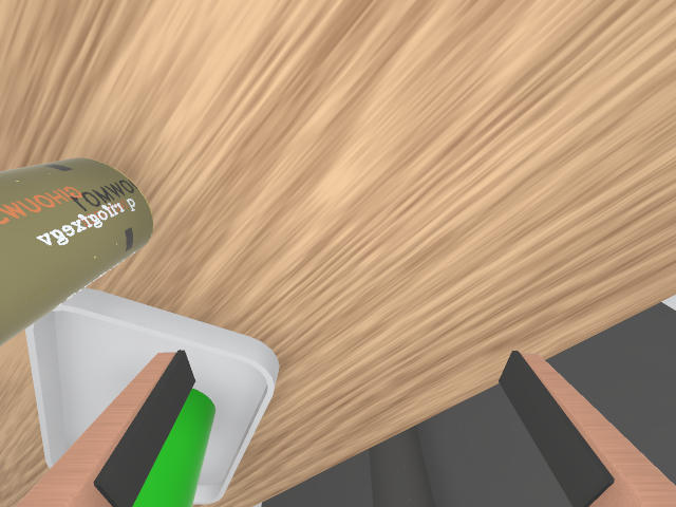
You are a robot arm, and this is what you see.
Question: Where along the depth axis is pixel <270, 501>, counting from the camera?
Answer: It's roughly 624 mm from the lens.

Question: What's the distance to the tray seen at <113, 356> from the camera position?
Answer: It's roughly 199 mm from the lens.

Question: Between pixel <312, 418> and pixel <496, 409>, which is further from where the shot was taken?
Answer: Pixel <496, 409> is more distant.

